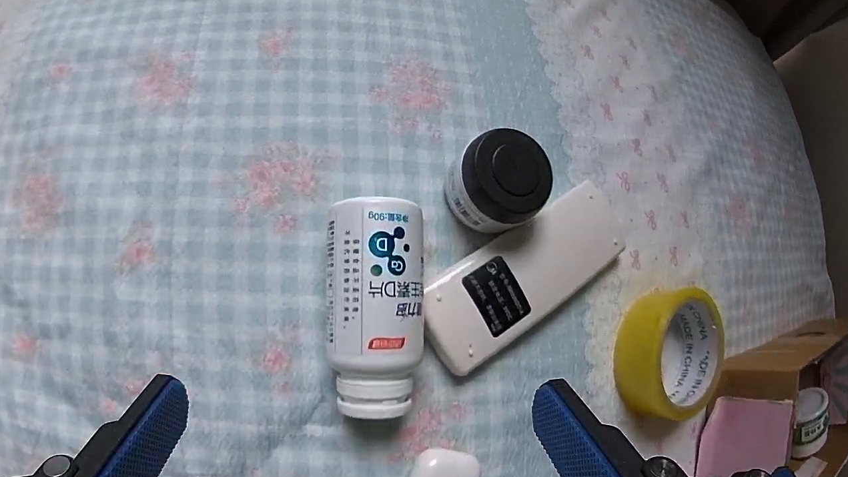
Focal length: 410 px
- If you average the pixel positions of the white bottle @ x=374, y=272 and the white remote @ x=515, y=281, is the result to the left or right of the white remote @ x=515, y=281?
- Left.
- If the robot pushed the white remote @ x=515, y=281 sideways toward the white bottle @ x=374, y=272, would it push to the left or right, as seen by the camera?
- Left.
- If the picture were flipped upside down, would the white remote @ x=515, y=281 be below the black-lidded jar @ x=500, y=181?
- No.
